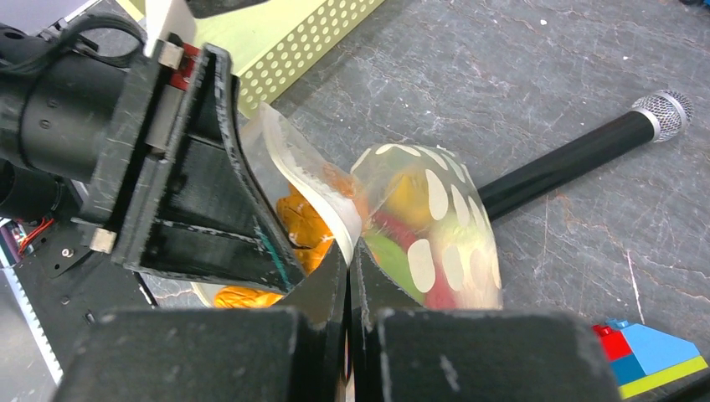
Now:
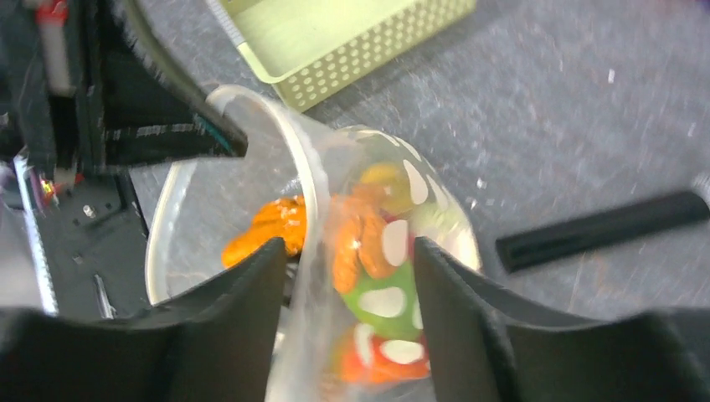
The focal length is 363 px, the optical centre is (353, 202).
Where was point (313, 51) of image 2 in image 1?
[255, 52]
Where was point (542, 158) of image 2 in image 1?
[493, 112]
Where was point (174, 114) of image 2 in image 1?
moved
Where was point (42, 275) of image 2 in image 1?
[35, 327]
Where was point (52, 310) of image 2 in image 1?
[51, 357]
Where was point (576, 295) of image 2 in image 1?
[548, 232]
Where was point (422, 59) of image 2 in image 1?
[363, 41]
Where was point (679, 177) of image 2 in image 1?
[623, 101]
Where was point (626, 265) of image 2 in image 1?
[589, 195]
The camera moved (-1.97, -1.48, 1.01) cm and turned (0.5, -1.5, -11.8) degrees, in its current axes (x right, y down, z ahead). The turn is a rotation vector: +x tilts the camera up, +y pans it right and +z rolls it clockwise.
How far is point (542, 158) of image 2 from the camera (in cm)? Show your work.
Match in image 1: (493, 112)
Lens distortion: small
Corrected for the turn = (493, 112) rotated by (-0.5, 1.5, 11.8) degrees = (519, 146)
Disparity in x = 519 − 542 = -23 px
Pixels from centre = 519 − 353 = 166 px
Depth = (focal length × move right − pixels from centre × move ahead) / disparity = (363 × (-1.97) − 166 × 1.01) / (-23) = (-715.11 − 167.66) / (-23) = -882.77 / (-23) = 38.4 cm
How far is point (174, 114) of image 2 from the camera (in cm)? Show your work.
Match in image 1: it moved, so can't triangulate
Depth by eye ≈ 19.2 cm
